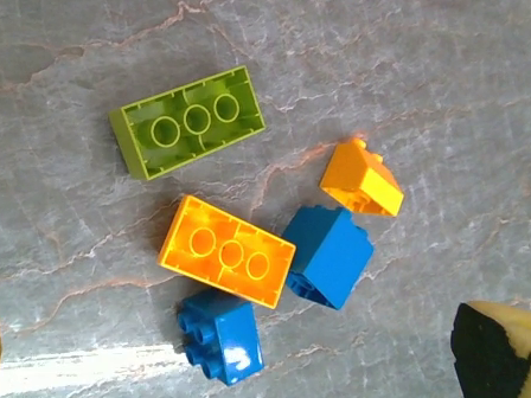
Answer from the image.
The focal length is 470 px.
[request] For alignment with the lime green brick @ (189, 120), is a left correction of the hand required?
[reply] yes
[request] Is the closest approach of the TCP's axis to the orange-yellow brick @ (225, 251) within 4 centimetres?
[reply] no
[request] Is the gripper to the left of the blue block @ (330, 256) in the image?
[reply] yes
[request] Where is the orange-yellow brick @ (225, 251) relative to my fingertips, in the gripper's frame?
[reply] right by 0.2 centimetres, down by 6.0 centimetres and forward by 10.3 centimetres
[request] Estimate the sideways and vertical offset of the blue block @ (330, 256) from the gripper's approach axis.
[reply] right by 5.3 centimetres and down by 7.1 centimetres
